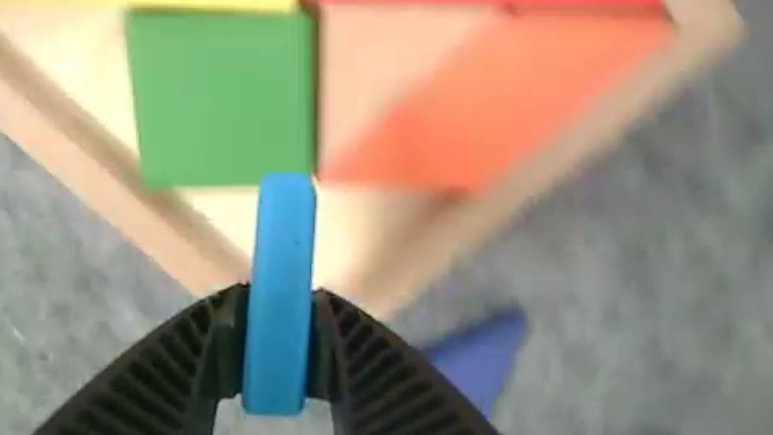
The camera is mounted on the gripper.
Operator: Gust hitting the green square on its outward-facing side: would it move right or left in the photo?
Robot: Right
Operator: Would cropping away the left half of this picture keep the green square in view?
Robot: No
